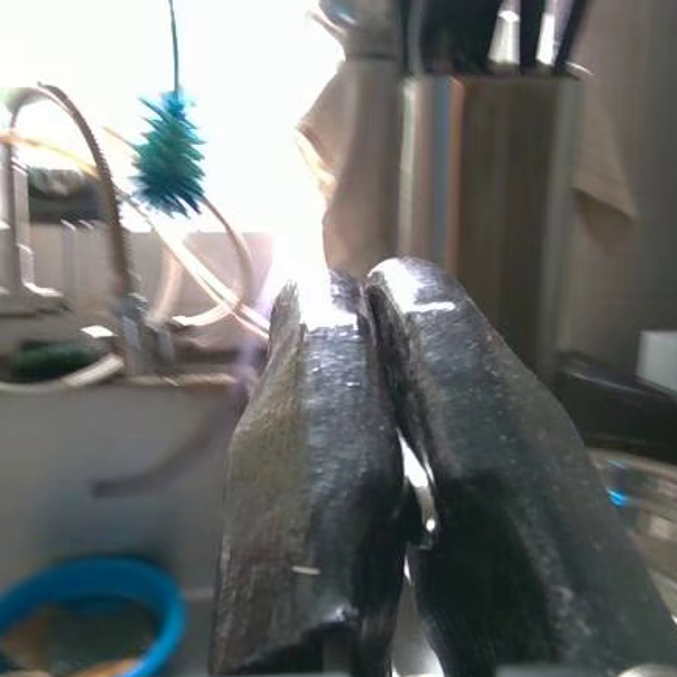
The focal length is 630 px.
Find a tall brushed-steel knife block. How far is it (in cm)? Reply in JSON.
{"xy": [489, 140], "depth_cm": 37.9}
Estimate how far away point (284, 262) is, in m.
0.593
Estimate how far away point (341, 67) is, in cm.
48.7
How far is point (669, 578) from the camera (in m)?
0.218
